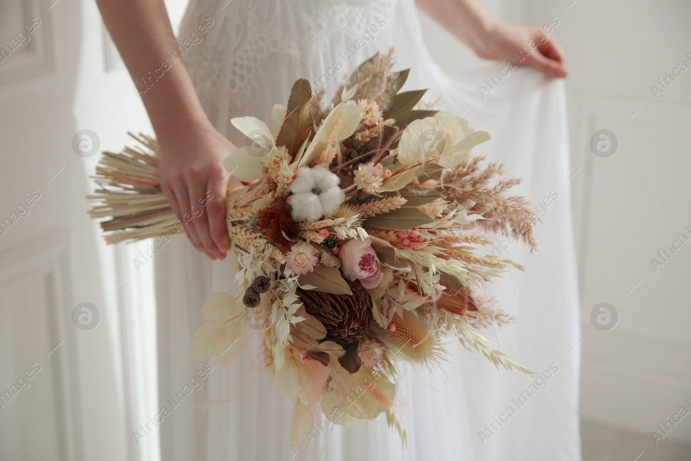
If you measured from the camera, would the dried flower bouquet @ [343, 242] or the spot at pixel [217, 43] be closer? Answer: The dried flower bouquet @ [343, 242] is in front.
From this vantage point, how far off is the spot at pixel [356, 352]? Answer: I'd estimate 77.2 cm.
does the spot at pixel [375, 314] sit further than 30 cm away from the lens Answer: yes
